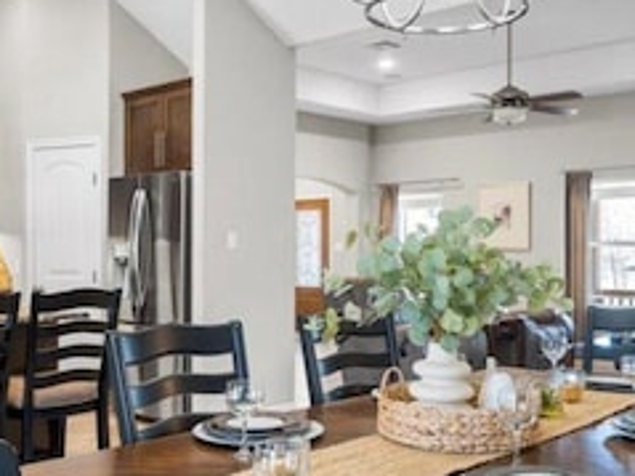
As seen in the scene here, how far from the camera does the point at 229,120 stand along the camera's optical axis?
17.5 feet

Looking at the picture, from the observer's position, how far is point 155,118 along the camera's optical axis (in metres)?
6.10

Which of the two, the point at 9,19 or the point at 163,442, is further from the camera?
the point at 9,19

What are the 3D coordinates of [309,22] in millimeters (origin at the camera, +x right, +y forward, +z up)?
(-53, 5410, 1426)

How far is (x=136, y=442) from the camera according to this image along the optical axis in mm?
2067

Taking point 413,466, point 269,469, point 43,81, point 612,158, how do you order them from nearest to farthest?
point 269,469
point 413,466
point 43,81
point 612,158

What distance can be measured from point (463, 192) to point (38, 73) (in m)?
5.30

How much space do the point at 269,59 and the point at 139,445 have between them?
4060 millimetres

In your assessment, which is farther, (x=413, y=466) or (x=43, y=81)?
(x=43, y=81)

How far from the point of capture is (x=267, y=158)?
5651 millimetres

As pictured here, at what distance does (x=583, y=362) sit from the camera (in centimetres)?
309

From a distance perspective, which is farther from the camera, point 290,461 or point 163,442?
point 163,442

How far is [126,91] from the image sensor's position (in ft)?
20.8

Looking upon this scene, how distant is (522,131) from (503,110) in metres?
3.58

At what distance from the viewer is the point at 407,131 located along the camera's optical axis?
34.2ft

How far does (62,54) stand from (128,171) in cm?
110

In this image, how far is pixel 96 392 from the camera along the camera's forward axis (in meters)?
3.69

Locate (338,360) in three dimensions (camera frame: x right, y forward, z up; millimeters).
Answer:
(73, 2776, -423)

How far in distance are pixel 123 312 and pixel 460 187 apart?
207 inches

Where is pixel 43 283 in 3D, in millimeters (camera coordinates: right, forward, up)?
(-2235, 6591, -374)

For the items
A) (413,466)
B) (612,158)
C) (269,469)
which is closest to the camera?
(269,469)

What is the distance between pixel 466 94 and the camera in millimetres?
9027

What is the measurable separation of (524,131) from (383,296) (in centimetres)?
786
